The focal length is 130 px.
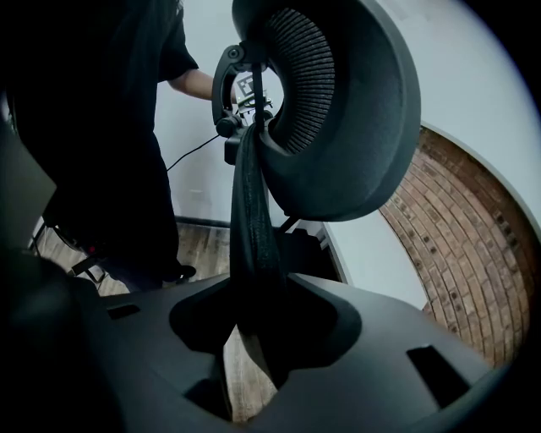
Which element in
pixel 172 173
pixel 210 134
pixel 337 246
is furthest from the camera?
pixel 172 173

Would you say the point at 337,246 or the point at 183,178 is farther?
the point at 183,178

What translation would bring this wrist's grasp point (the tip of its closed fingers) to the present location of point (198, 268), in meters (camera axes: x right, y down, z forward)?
(-0.547, 0.376, 0.757)

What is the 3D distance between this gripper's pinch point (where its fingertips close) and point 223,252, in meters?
1.014

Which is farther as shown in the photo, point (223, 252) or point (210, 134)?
point (223, 252)

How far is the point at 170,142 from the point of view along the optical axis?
23.81 inches

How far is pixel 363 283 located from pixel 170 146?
116.8 cm

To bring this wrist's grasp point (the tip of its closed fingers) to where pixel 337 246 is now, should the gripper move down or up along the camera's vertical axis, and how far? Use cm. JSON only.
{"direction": "down", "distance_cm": 6.8}

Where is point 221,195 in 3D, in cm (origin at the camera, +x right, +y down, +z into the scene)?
(-37.7, -13.1, 93.8)

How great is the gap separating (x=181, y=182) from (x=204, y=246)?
54.7 cm

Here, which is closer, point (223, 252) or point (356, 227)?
point (356, 227)

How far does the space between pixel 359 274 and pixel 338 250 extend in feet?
0.360

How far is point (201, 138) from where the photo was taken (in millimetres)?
626

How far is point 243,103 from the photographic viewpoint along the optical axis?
0.935 feet

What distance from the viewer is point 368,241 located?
0.482 m

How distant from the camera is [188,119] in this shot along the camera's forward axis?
539 mm

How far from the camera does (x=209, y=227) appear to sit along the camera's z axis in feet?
3.673

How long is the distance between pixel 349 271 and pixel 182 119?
1.041 metres

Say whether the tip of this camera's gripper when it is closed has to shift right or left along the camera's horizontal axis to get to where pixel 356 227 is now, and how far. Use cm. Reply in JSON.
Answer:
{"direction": "right", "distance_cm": 40.8}

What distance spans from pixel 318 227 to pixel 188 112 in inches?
49.29

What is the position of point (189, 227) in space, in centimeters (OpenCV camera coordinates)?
(-74.1, 13.9, 106.1)

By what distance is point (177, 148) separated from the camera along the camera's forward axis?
641mm

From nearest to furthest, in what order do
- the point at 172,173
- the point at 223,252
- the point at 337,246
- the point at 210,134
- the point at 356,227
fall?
the point at 337,246, the point at 356,227, the point at 210,134, the point at 172,173, the point at 223,252

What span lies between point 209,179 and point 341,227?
2.802 feet

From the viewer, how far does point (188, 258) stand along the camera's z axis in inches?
34.99

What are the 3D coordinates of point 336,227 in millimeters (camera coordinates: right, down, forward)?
(276, 59, 491)

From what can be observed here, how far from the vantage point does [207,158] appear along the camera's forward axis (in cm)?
72.2
